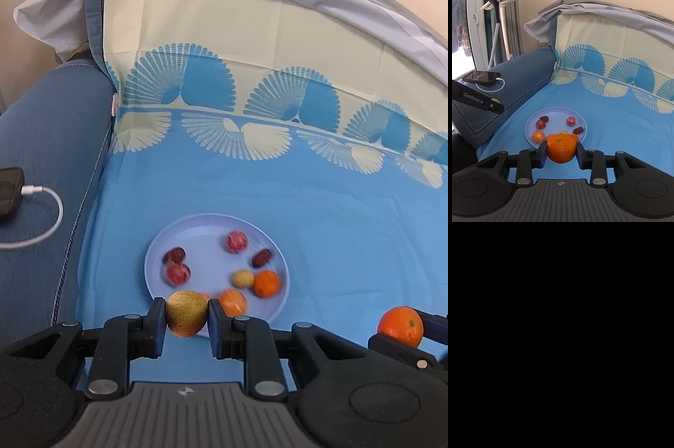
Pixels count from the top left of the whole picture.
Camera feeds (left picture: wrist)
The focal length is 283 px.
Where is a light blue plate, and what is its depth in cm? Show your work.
Location: (196, 229)
Edges: (148, 246), (289, 278)
Apparent size = sqrt((289 - 148)^2 + (278 - 246)^2) = 145 px
Physical size: about 20.4 cm
Distance = focal length * physical size / apparent size = 283 * 20.4 / 145 = 39.8 cm
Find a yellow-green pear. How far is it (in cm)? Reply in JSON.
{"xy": [186, 312], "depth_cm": 13.3}
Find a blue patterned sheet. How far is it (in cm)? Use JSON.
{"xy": [329, 218], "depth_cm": 49.1}
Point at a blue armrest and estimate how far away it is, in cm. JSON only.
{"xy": [6, 271], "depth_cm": 22.7}
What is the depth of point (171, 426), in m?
0.048
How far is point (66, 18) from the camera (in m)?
0.471
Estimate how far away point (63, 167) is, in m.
0.357
